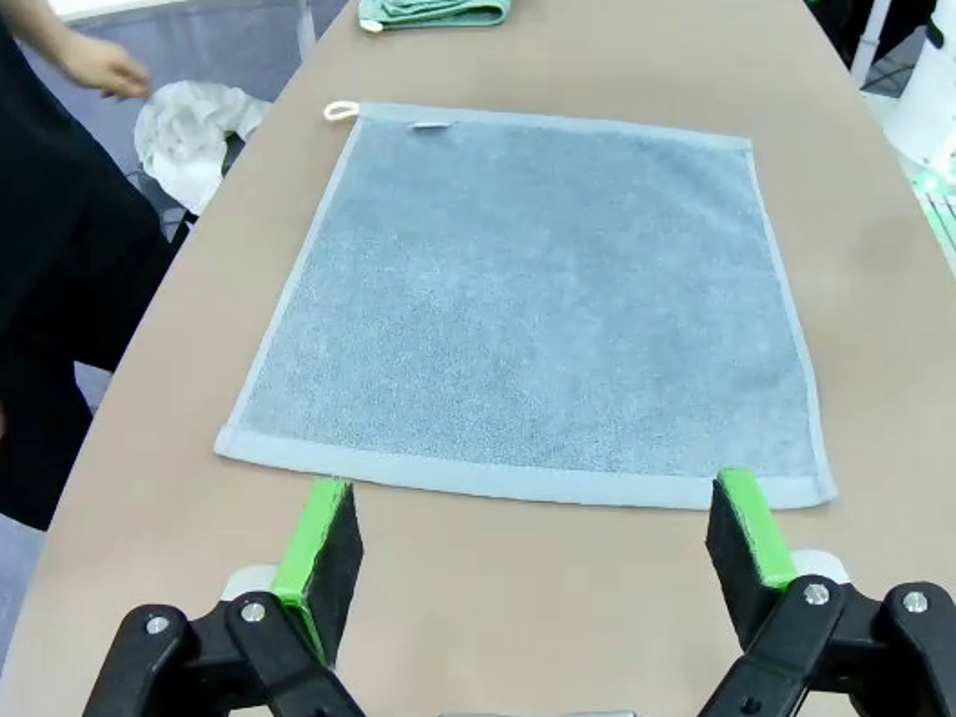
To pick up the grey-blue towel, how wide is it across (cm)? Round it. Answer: about 34 cm
